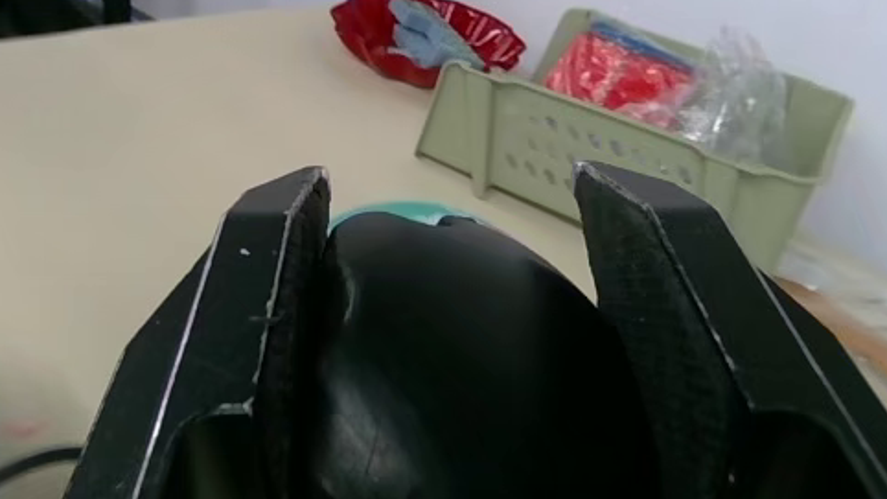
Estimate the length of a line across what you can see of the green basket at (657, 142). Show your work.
Real size ~ 28.8 cm
Opposite edges: (441, 72), (811, 192)
Apparent size = sqrt((811 - 441)**2 + (192 - 72)**2) = 389 px
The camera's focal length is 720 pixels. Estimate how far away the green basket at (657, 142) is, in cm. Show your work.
Depth = focal length * real size / apparent size = 720 * 28.8 / 389 = 53.3 cm
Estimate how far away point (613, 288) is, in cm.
8.4
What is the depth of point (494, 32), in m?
0.869
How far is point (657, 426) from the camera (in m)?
0.071
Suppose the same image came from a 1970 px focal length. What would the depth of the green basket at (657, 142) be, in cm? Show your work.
Depth = focal length * real size / apparent size = 1970 * 28.8 / 389 = 145.9 cm
